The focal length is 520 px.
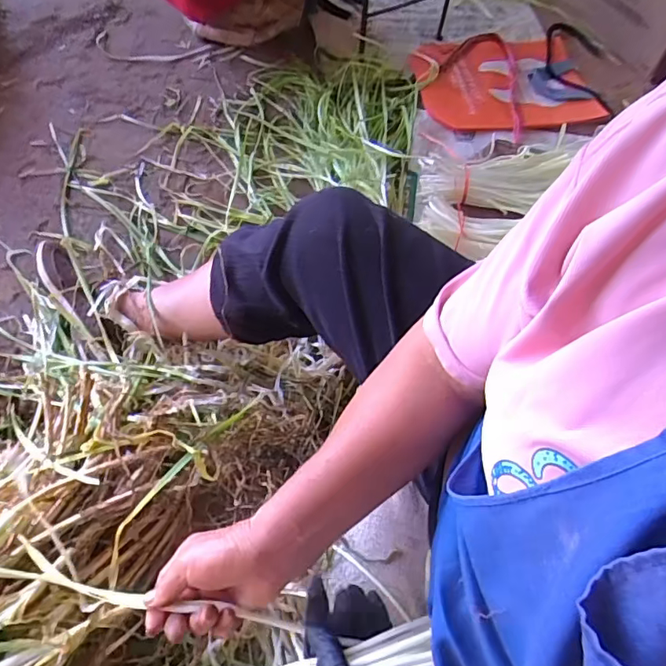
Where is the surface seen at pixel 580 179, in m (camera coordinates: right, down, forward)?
(0.126, -0.078, 0.263)

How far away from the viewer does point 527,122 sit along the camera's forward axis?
1.13 metres

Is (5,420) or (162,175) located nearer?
(5,420)

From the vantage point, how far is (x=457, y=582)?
15.03 inches

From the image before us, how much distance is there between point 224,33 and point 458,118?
0.56 m

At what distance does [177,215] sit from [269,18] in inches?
22.16

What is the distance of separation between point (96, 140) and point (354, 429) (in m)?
0.92

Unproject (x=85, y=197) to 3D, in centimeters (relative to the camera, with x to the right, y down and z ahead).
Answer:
(-46.6, -25.5, 97.1)

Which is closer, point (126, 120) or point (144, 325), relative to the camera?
point (144, 325)

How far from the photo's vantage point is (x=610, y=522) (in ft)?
0.71

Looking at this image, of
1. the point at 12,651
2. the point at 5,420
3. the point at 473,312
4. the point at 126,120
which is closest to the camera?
the point at 473,312

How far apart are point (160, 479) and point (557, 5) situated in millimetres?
1542

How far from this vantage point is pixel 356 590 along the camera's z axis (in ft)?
1.42

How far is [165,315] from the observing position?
732 millimetres

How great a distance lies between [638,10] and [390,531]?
1.36 metres

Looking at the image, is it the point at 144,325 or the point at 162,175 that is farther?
the point at 162,175

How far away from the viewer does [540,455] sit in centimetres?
25.8

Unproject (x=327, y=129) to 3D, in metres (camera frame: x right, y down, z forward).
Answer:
(-0.010, -0.412, 1.046)

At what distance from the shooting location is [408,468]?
1.408 ft

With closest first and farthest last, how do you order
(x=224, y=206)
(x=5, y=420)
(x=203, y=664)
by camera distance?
(x=203, y=664) → (x=5, y=420) → (x=224, y=206)

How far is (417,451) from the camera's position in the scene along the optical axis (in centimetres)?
42.7

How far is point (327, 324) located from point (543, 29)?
120.2cm

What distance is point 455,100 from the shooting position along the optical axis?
1.14 metres
